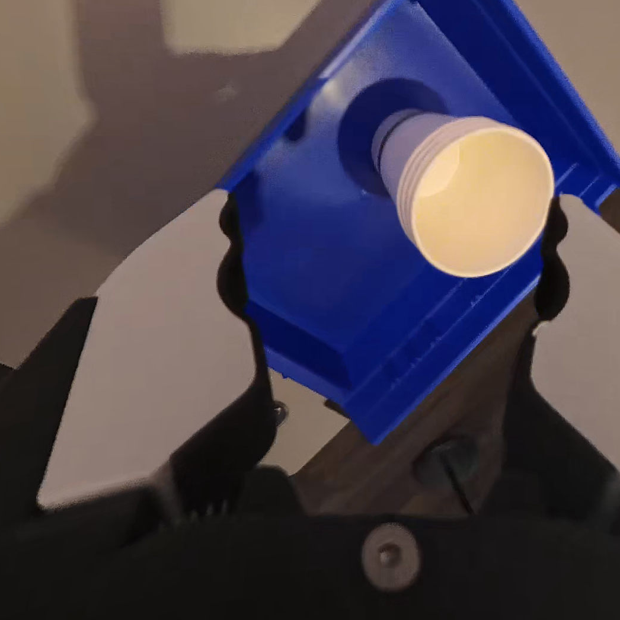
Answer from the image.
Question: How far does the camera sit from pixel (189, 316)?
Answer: 0.089 meters.

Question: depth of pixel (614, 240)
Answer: 0.094 meters.

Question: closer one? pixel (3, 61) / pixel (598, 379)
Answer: Pixel (598, 379).

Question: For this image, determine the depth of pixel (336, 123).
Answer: 0.344 meters.

